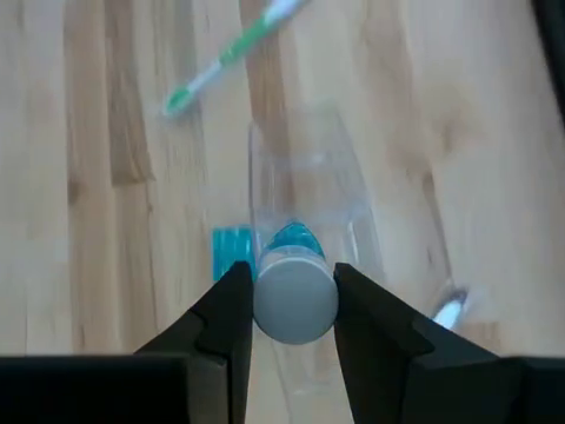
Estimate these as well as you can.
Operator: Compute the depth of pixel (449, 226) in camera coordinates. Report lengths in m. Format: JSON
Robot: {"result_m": 0.291}
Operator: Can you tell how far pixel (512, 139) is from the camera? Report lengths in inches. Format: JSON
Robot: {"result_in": 11.7}
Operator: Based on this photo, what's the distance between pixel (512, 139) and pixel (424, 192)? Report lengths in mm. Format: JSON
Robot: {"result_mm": 75}
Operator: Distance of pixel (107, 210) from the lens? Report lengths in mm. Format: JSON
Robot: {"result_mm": 323}
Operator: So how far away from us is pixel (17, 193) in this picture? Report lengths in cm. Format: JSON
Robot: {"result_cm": 33.6}
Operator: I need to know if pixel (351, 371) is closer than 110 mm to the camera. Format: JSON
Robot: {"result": true}
